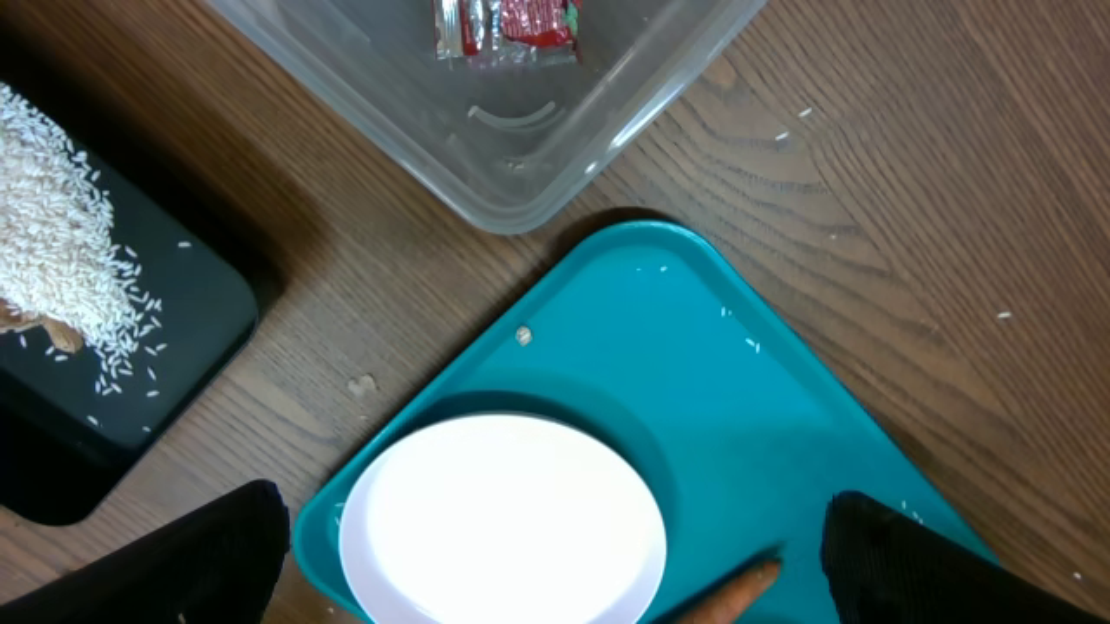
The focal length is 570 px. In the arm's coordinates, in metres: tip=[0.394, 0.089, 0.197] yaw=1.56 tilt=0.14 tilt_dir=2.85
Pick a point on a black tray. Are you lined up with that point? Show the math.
Black tray: pixel (66, 453)
Going straight down, the gripper lands at: (539, 255)
Gap right in the picture: about -0.268 m
Gap up in the picture: about -0.115 m
Picture right, in the arm's axes = (cos(yaw), sin(yaw)) = (cos(1.56), sin(1.56)) = (0.011, 1.000)
Picture up, in the arm's axes = (-sin(yaw), cos(yaw)) = (-1.000, 0.011)
Move = gap right * picture right + gap up * picture up = -0.268 * (0.011, 1.000) + (-0.115) * (-1.000, 0.011) = (0.112, -0.269) m
Goal = tip + move = (0.394, 0.089) + (0.112, -0.269) = (0.506, -0.180) m
Length of the move = sqrt(0.112^2 + (-0.269)^2) = 0.291 m
Lined up (within 0.02 m)? 0.291 >= 0.02, so no
